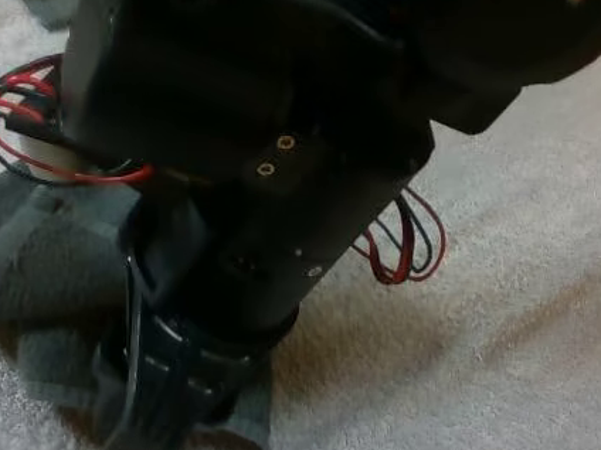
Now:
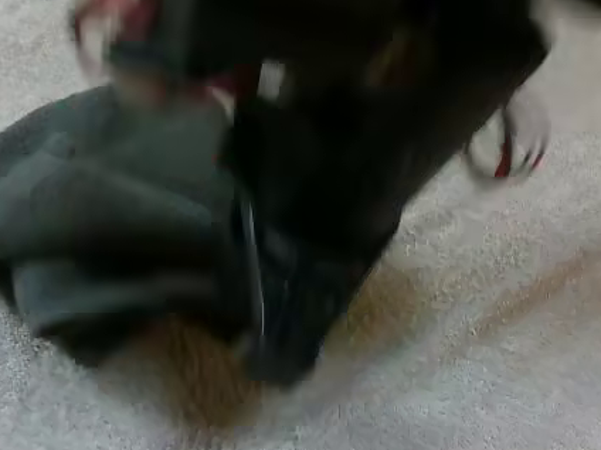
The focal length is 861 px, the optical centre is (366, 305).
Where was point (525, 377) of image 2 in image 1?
[531, 401]
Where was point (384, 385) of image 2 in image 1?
[391, 412]
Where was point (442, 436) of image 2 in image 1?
out of view
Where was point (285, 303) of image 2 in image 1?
moved
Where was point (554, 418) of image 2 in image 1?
[561, 442]
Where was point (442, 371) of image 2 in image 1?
[449, 397]
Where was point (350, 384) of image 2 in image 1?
[357, 411]
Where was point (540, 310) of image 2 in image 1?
[545, 334]
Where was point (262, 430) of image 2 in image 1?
out of view
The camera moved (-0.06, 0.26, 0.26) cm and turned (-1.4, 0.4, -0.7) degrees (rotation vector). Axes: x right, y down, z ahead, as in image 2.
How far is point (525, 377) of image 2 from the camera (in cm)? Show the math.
In image 1: (531, 401)
Lens distortion: small
Corrected for the turn = (531, 401) rotated by (1.4, -0.4, 0.7) degrees = (523, 382)
Parallax in y = 382 - 377 = 5 px, too small to triangulate
Estimated depth ≈ 41.2 cm
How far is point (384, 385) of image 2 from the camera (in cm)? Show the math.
In image 1: (391, 412)
Lens distortion: small
Corrected for the turn = (391, 412) rotated by (1.4, -0.4, 0.7) degrees = (384, 391)
Parallax in y = 391 - 385 = 6 px, too small to triangulate
Estimated depth ≈ 39.2 cm
